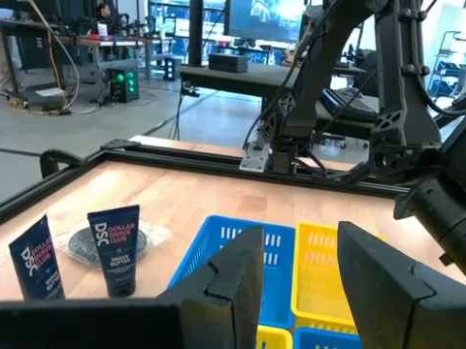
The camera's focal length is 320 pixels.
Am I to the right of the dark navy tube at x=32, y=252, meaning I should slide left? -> yep
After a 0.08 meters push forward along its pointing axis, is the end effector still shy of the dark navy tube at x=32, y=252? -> yep
